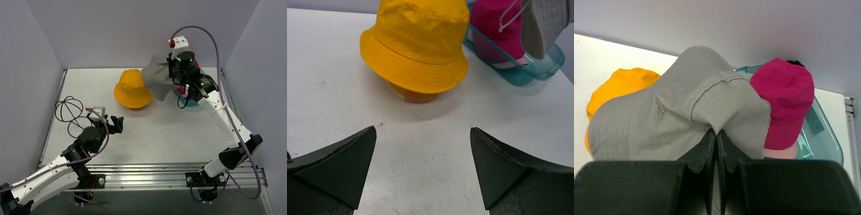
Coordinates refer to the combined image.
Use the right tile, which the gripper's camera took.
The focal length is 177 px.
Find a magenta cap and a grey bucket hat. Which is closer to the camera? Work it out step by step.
Magenta cap: at (784, 99), depth ≈ 42.9 cm
Grey bucket hat: at (677, 116), depth ≈ 15.6 cm
Depths: 15.6 < 42.9
Answer: grey bucket hat
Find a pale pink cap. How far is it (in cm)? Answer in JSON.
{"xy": [780, 154], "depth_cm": 48.9}
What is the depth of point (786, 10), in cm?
41.7
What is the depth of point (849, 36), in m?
0.44
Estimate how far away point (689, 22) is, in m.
0.50
